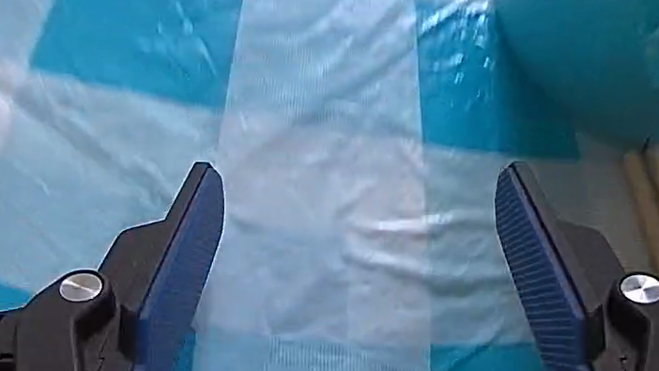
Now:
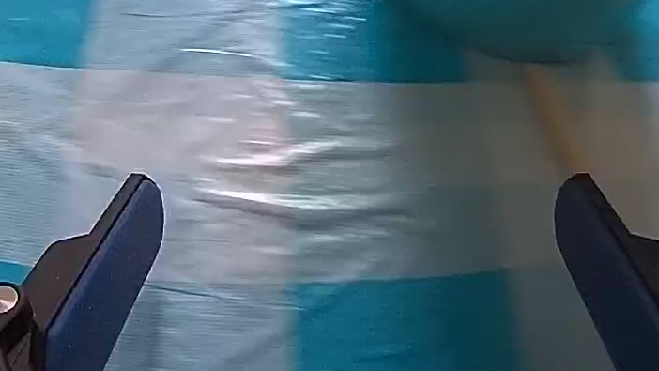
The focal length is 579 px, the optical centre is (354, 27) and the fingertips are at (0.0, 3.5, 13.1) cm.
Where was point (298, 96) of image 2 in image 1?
[438, 164]
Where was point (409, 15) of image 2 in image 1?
[529, 88]
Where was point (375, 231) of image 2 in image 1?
[499, 299]
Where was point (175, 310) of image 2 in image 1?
[323, 369]
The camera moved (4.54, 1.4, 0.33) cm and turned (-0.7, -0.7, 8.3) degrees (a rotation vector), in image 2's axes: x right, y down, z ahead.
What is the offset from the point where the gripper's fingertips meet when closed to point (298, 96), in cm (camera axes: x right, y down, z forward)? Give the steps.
Match in image 1: (438, 164)
Lens distortion: small
Corrected for the turn = (438, 164) rotated by (0.7, 0.7, -8.3) degrees = (463, 143)
Disparity in x = 463 - 298 = 165 px
Pixels from centre = 463 - 354 = 109 px
Depth = (focal length × move right - pixels from centre × move ahead) / disparity = (579 × 4.54 - 109 × 0.33) / 165 = (2628.66 - 35.97) / 165 = 2592.69 / 165 = 15.7 cm
Right of the camera = (x - centre x) × depth / focal length = (298 - 354) × 15.7 / 579 = -1.5 cm
Down from the camera = (y - centre y) × depth / focal length = (96 - 27) × 15.7 / 579 = 1.9 cm
From the fingertips = (right, down, depth) - fingertips = (-1.5, 1.9, 15.7) - (0.0, 3.5, 13.1) = (-1.5, -1.6, 2.6) cm
Between the fingers? no
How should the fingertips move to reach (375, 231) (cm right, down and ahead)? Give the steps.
Match in image 1: (499, 299)
Lens distortion: too large to triangulate
Depth ≈ 13.5 cm
Right of the camera ≈ 0.5 cm
Down from the camera ≈ 5.0 cm
From the fingertips = (right, down, depth) - fingertips = (0.5, 5.0, 13.5) - (0.0, 3.5, 13.1) = (0.5, 1.5, 0.4) cm
Between the fingers? maybe
